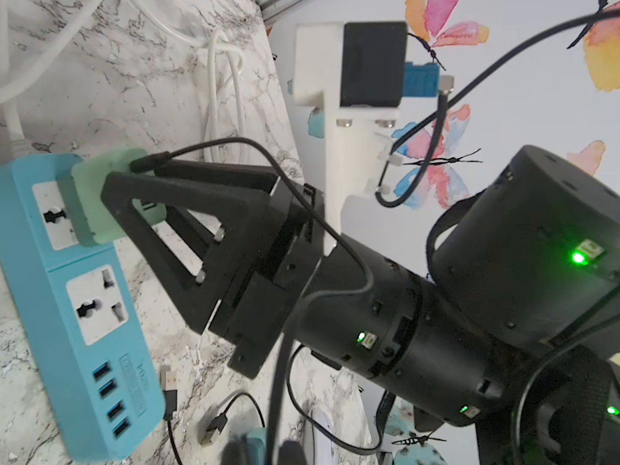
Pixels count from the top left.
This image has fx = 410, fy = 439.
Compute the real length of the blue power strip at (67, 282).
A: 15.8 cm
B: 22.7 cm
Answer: A: 15.8 cm
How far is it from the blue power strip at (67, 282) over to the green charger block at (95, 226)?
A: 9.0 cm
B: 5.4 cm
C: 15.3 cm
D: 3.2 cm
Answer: D: 3.2 cm
